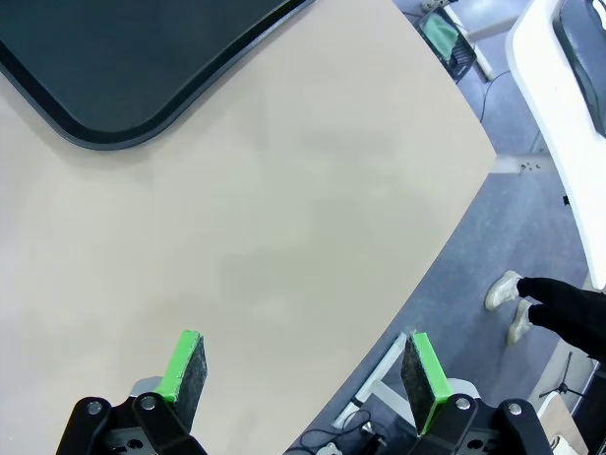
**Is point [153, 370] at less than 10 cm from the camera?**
no

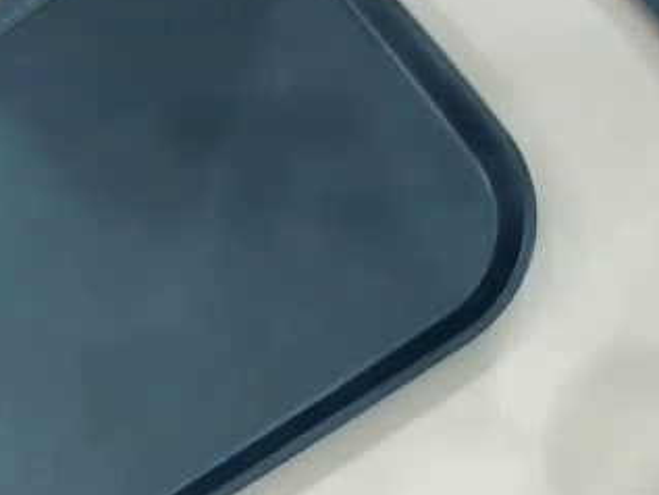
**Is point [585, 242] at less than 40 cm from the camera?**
yes

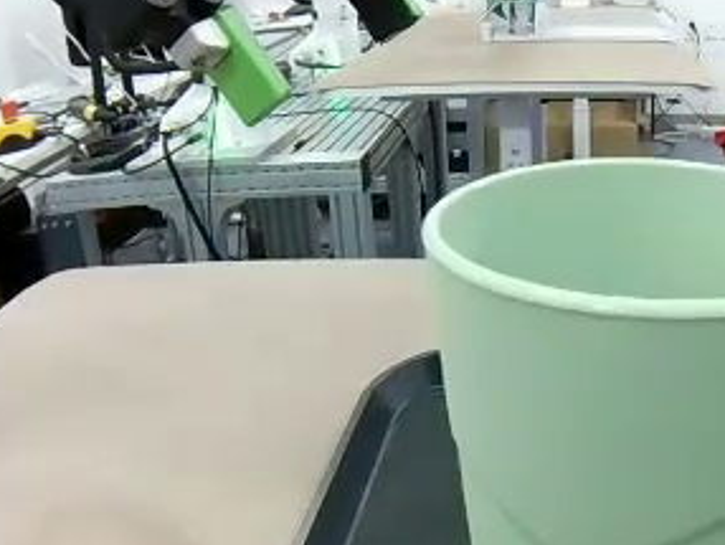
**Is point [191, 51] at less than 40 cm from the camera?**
yes

